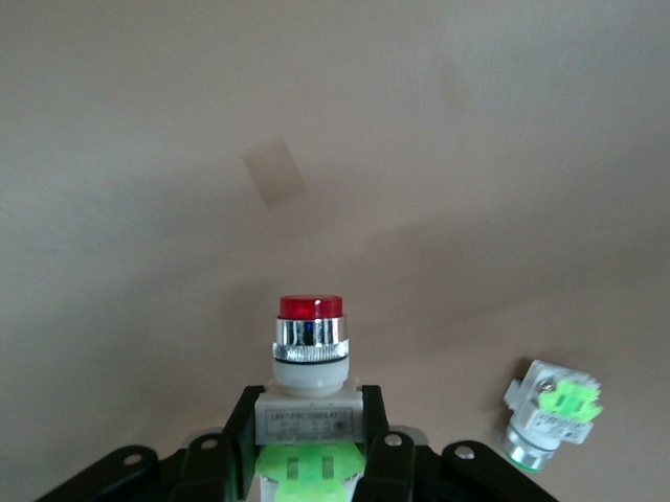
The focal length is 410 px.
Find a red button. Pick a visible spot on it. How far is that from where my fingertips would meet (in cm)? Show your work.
Where the fingertips would meet: pixel (312, 408), depth ≈ 16.4 cm
Red button: pixel (300, 307), depth ≈ 14.8 cm
Forward = object depth − fingertip depth = 14.8 − 16.4 = -1.6 cm
Right of the fingertips ≈ -0.3 cm
Down from the fingertips ≈ -4.3 cm
Straight-line distance = √(forward² + right² + down²) = √((-1.6)² + (-0.3)² + (-4.3)²) = 4.6 cm
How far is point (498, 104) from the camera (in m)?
0.202
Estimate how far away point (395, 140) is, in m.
0.206
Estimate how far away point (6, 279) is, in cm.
22.2
